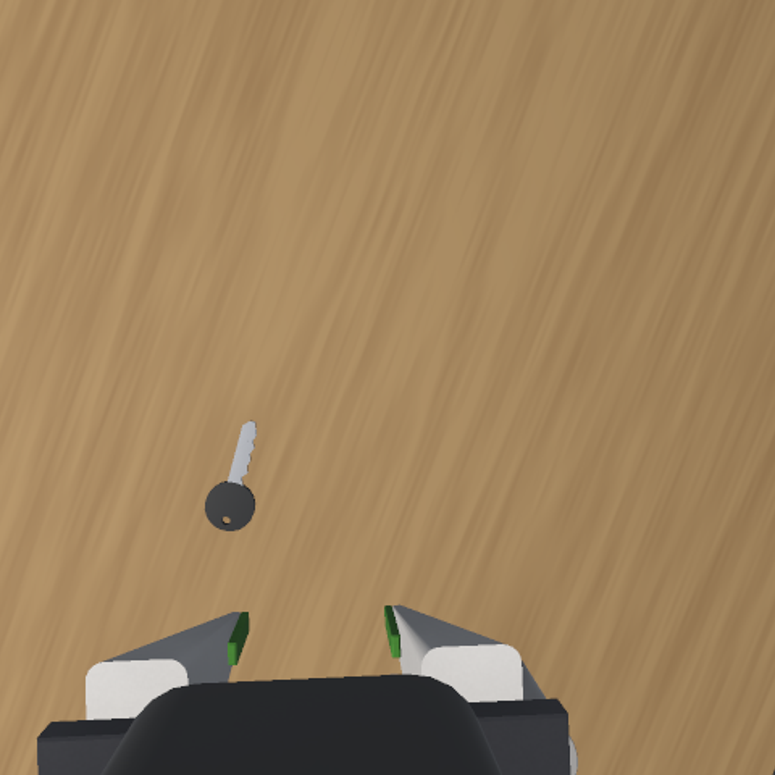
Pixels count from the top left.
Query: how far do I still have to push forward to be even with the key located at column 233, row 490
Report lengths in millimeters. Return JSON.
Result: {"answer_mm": 94}
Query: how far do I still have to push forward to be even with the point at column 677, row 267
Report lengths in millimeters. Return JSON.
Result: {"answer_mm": 91}
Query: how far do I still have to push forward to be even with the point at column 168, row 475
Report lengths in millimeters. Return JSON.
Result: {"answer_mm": 97}
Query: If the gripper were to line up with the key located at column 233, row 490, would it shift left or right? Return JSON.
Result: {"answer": "left"}
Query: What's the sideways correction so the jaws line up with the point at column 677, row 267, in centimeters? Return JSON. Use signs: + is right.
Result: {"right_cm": 16.9}
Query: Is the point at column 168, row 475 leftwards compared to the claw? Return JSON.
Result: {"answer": true}
